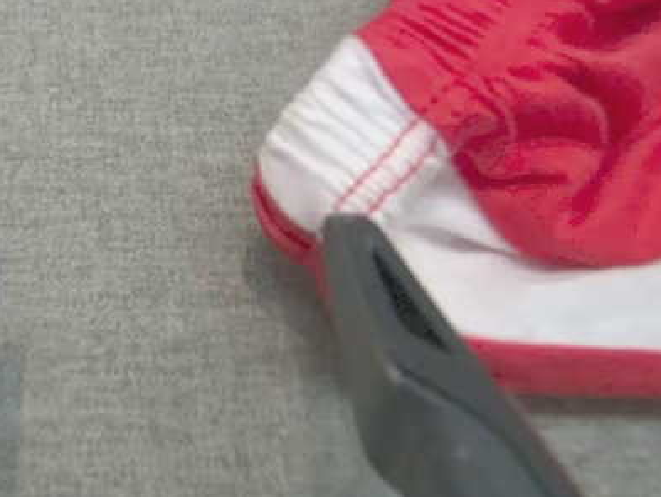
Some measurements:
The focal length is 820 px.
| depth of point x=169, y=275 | 129 millimetres |
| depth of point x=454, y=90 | 119 millimetres |
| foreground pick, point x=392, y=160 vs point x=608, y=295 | Point x=392, y=160 |
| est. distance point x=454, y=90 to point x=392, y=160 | 15 millimetres |
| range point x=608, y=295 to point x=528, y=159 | 25 millimetres |
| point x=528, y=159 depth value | 130 millimetres |
